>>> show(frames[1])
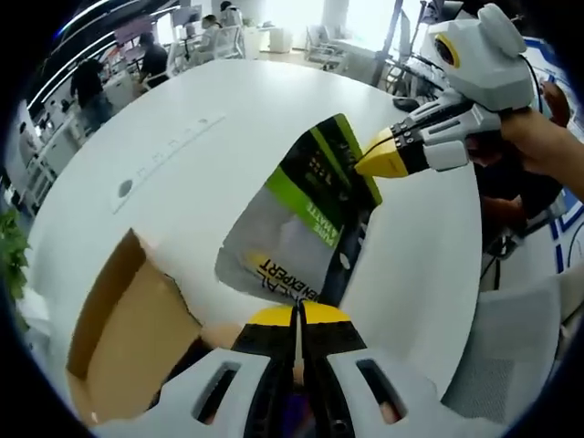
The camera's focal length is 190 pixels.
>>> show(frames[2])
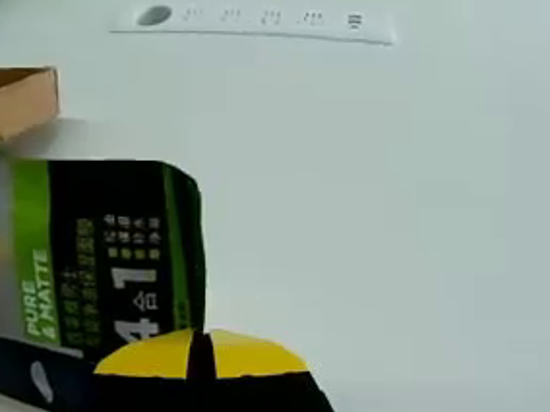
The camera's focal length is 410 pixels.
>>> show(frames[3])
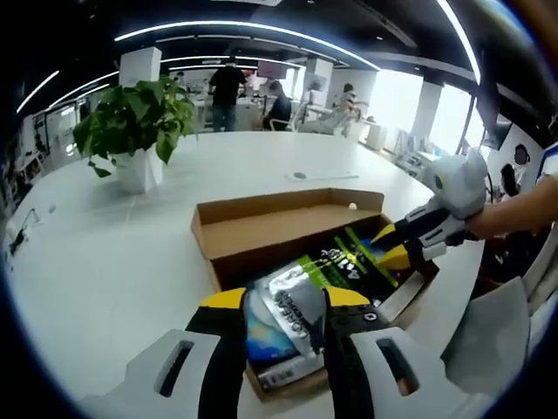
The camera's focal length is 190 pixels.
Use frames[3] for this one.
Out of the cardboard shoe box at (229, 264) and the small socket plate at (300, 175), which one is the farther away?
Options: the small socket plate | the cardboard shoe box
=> the small socket plate
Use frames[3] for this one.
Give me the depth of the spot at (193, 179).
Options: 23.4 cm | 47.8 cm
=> 47.8 cm
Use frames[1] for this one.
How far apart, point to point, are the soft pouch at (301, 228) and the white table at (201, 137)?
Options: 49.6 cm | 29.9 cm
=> 29.9 cm
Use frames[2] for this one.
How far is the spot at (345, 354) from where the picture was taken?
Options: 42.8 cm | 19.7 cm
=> 19.7 cm
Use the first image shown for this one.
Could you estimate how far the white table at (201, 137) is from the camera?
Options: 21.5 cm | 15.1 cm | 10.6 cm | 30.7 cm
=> 30.7 cm
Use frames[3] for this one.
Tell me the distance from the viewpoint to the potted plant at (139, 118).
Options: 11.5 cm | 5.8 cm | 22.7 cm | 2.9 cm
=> 22.7 cm
